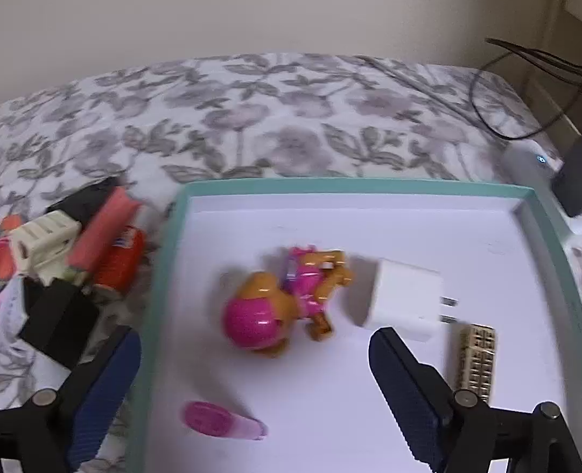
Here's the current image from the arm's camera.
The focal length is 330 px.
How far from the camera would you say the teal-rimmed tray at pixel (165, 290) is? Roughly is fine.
About 19 cm.

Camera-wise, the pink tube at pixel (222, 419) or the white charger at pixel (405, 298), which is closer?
The pink tube.

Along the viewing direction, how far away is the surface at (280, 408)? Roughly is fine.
About 17 cm.

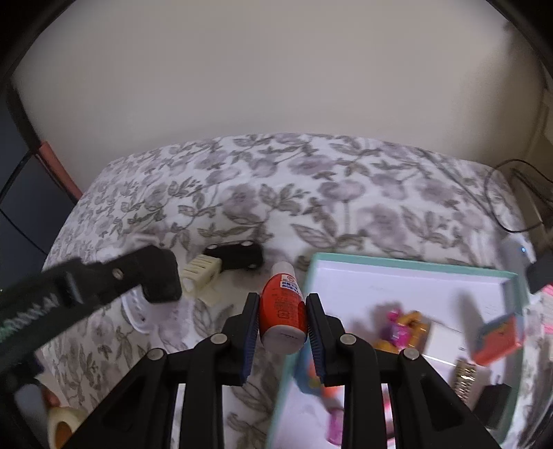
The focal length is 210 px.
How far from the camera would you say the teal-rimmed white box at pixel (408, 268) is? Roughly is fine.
About 20 cm.

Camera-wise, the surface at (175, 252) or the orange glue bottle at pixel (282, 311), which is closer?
The orange glue bottle at pixel (282, 311).

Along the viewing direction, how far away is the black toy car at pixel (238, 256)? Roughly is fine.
About 24 cm.

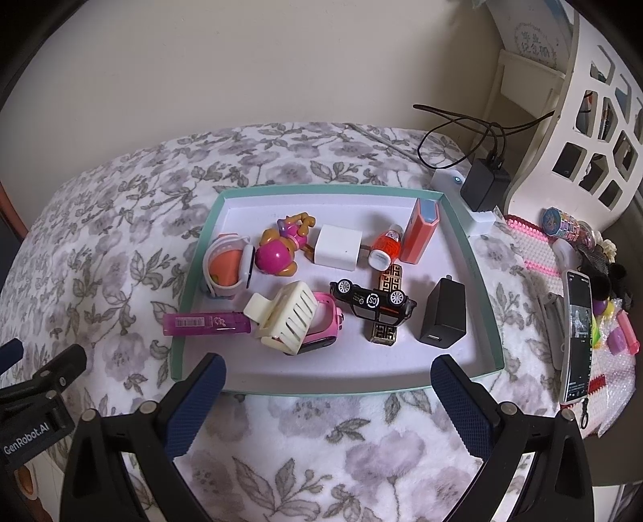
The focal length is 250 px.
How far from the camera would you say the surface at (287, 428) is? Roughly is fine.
About 18 cm.

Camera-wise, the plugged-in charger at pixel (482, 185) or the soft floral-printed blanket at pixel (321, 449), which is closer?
The soft floral-printed blanket.

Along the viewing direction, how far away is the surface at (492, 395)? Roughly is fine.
About 19 cm.

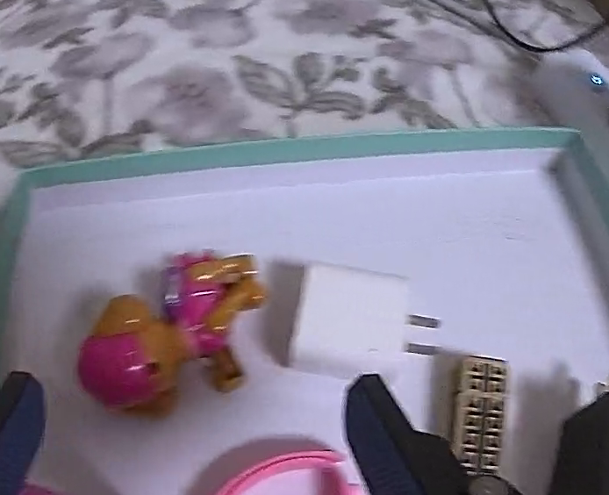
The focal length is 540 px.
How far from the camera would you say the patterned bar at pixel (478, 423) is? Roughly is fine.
About 19 cm.

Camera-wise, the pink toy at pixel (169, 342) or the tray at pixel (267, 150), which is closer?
The pink toy.

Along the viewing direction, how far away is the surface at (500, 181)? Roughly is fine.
About 28 cm.

